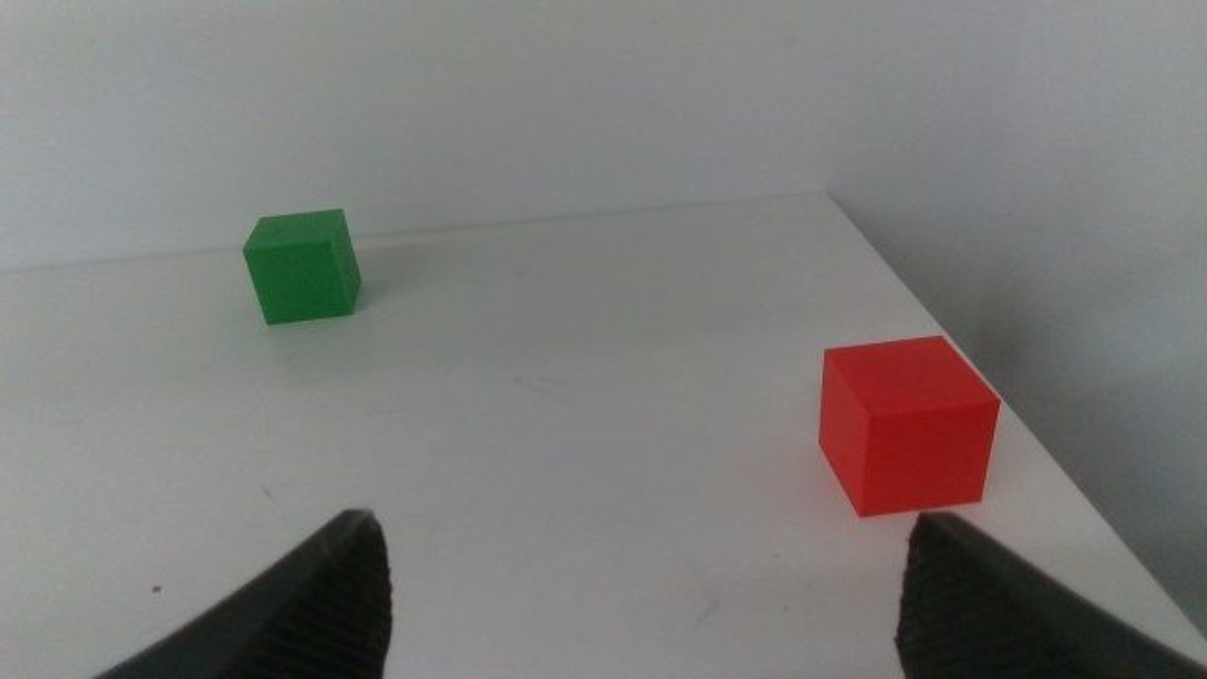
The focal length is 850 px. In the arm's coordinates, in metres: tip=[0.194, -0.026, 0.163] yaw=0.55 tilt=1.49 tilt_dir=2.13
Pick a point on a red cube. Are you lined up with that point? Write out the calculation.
Red cube: at (906, 425)
Spot straight below the gripper: below the image
Offset right in the image ≈ 0.096 m
Offset up in the image ≈ 0.180 m
Image right, in the arm's axes = (cos(yaw), sin(yaw)) = (cos(0.55), sin(0.55)) = (0.853, 0.523)
Image up, in the arm's axes = (-sin(yaw), cos(yaw)) = (-0.523, 0.853)
Move = offset right × image right + offset up × image up = 0.096 × (0.853, 0.523) + 0.180 × (-0.523, 0.853) = (-0.012, 0.204) m
Target = tip + move = (0.194, -0.026) + (-0.012, 0.204) = (0.182, 0.178) m
Length of the move = √((-0.012)² + 0.204²) = 0.204 m
Lined up (within 0.02 m)? 0.204 ≥ 0.02, so no
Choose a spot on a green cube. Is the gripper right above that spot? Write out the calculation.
Green cube: at (302, 266)
Spot straight below the gripper: below the image
Offset right in the image ≈ -0.194 m
Offset up in the image ≈ 0.383 m
Image right, in the arm's axes = (cos(yaw), sin(yaw)) = (cos(0.55), sin(0.55)) = (0.853, 0.523)
Image up, in the arm's axes = (-sin(yaw), cos(yaw)) = (-0.523, 0.853)
Move = offset right × image right + offset up × image up = -0.194 × (0.853, 0.523) + 0.383 × (-0.523, 0.853) = (-0.366, 0.225) m
Target = tip + move = (0.194, -0.026) + (-0.366, 0.225) = (-0.172, 0.199) m
Length of the move = √((-0.366)² + 0.225²) = 0.430 m
Lined up (within 0.02 m)? 0.430 ≥ 0.02, so no
